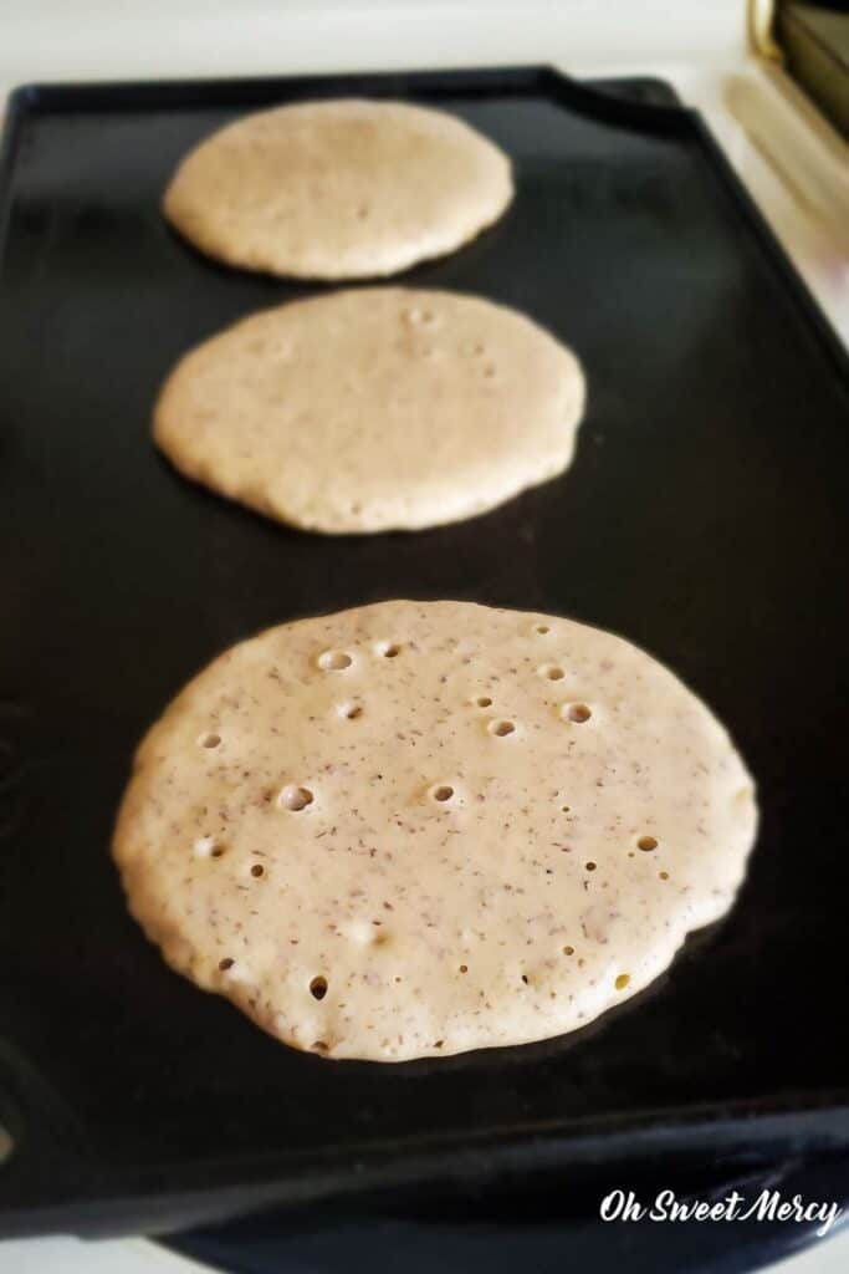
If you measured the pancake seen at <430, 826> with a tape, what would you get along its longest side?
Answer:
12.7 centimetres
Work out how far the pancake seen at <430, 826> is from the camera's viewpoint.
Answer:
39.9 centimetres
